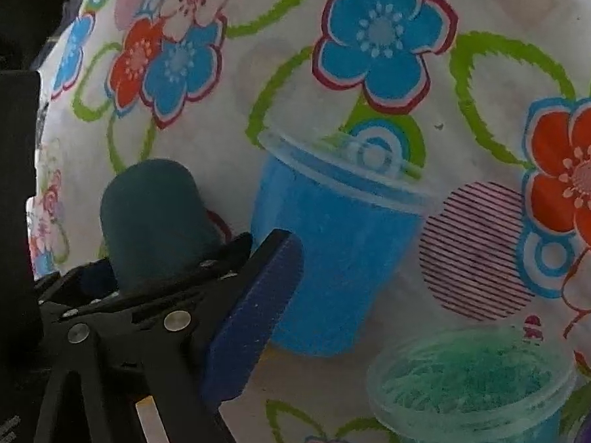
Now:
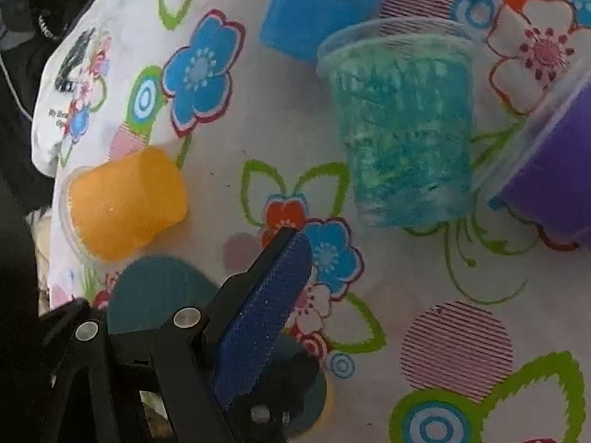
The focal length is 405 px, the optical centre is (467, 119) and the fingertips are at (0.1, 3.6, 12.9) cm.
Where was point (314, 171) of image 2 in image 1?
[358, 423]
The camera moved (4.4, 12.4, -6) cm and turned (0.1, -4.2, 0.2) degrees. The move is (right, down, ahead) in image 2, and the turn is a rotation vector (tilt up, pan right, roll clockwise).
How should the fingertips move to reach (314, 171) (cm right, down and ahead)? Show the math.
Match in image 1: (358, 423)
Lens distortion: too large to triangulate
Depth by eye ≈ 21.8 cm
Right of the camera ≈ -8.7 cm
Down from the camera ≈ 2.9 cm
From the fingertips = (right, down, depth) − fingertips = (-8.7, 2.9, 21.8) − (0.1, 3.6, 12.9) = (-8.8, -0.7, 8.9) cm
Between the fingers? no
